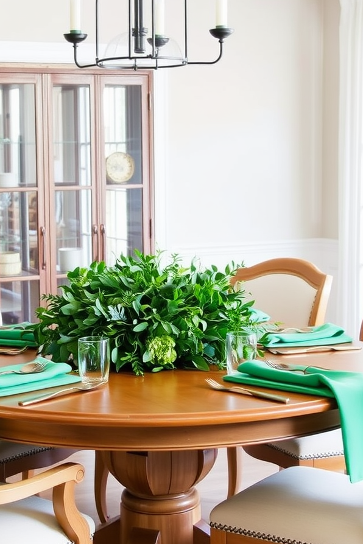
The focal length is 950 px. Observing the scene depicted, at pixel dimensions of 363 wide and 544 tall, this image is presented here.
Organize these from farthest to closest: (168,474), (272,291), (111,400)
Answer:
(272,291) → (168,474) → (111,400)

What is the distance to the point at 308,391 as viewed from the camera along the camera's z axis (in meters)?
2.35

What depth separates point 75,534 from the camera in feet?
7.45

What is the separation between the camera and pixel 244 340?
2536 millimetres

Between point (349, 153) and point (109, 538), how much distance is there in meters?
3.33

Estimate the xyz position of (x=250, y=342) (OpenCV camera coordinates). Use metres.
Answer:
(0.19, 0.19, 2.55)

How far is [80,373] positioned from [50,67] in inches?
126

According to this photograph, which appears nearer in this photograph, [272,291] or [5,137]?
[272,291]

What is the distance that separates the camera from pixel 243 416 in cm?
219

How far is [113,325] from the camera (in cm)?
260

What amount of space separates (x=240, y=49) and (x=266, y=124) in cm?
47

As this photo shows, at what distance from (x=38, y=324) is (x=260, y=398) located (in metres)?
0.84

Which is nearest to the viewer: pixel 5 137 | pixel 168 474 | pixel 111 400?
pixel 111 400

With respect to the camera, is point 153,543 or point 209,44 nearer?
point 153,543

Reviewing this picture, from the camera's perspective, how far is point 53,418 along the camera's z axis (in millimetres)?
2165

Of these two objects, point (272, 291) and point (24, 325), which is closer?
point (24, 325)

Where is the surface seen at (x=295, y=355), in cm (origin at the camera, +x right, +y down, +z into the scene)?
(34, 25, 288)

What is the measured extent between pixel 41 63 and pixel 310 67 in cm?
172

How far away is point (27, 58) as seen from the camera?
5208 millimetres

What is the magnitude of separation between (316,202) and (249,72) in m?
0.92

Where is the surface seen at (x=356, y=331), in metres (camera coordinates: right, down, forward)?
(1.04, 0.35, 5.70)

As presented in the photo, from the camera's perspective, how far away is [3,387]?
2344 millimetres

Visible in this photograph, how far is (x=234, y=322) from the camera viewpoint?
2657 millimetres
